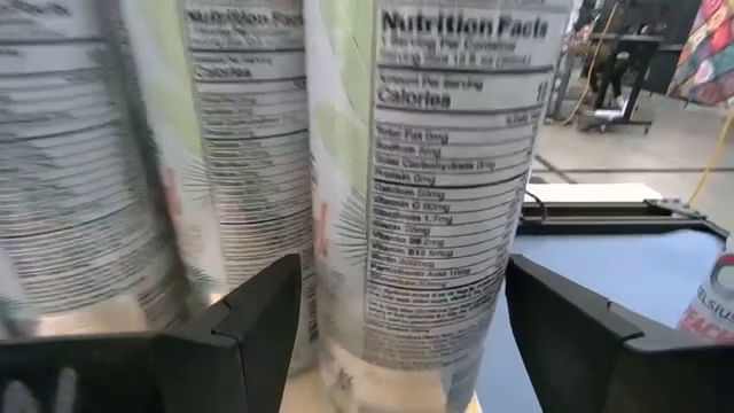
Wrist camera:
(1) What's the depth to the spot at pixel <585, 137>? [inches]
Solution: Somewhere near 157.2 inches.
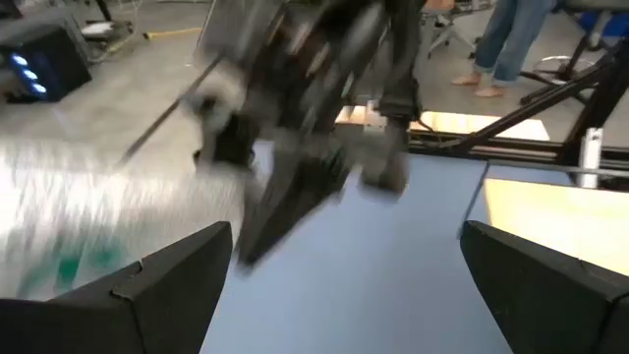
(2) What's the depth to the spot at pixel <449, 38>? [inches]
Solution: Somewhere near 117.2 inches.
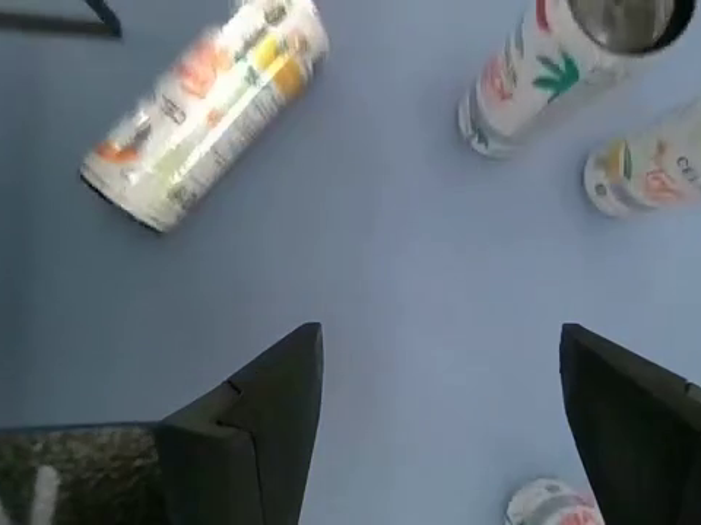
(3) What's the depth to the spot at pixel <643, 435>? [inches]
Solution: Somewhere near 2.6 inches.
